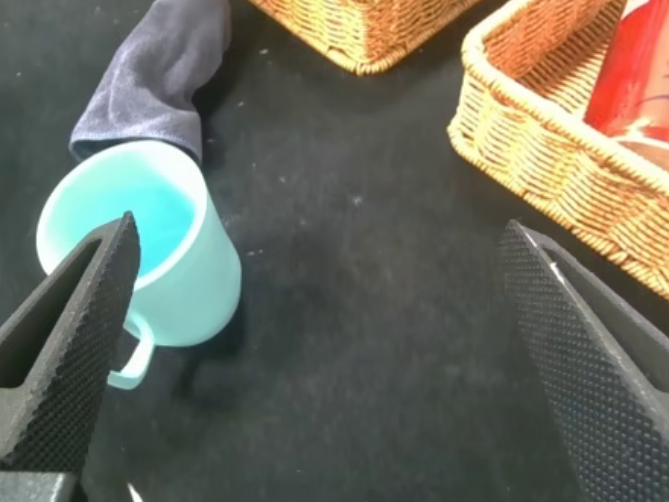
(1) Is it the surface at (x=187, y=76) or the surface at (x=218, y=270) that's farther from the camera?
Solution: Looks like the surface at (x=187, y=76).
(2) Where along the depth axis is the surface at (x=555, y=174), counting from the camera? A rough figure will do.
Solution: The surface at (x=555, y=174) sits about 27 cm away.
(3) How far does the surface at (x=388, y=101) lie from the point of view of this shot? A rough figure will do.
Solution: 35 cm from the camera.
